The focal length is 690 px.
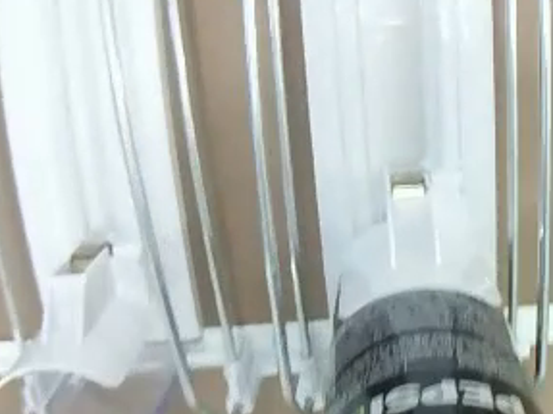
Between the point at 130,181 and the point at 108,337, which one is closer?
the point at 108,337

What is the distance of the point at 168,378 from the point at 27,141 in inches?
4.39

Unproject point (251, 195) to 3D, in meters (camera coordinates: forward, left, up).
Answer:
(0.259, 0.009, 0.004)

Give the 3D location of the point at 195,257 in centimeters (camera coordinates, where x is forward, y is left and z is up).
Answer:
(26.9, 3.2, -1.9)

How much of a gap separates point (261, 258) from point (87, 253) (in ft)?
0.215

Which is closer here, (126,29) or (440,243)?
(440,243)

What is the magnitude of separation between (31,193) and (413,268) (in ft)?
0.508

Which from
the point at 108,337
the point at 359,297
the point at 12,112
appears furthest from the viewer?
the point at 12,112

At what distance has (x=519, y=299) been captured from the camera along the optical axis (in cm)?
26.0

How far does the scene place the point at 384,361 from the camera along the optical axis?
15.5cm

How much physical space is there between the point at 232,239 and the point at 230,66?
65 mm

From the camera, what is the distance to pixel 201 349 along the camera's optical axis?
0.276 metres

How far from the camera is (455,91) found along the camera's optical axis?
236 millimetres

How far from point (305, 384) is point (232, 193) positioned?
0.274 feet

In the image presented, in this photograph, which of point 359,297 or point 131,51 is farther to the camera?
point 131,51

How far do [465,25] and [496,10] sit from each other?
1.3cm

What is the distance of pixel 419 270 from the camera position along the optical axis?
0.646ft

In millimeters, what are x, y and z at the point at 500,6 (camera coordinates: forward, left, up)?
(229, -75, 72)

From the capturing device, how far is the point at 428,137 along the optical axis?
0.241 m

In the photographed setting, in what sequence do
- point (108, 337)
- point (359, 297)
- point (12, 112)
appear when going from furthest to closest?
point (12, 112) > point (108, 337) > point (359, 297)

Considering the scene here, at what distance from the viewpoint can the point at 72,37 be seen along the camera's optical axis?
0.249m

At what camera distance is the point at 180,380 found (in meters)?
0.286

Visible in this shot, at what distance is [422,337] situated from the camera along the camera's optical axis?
15.9 cm
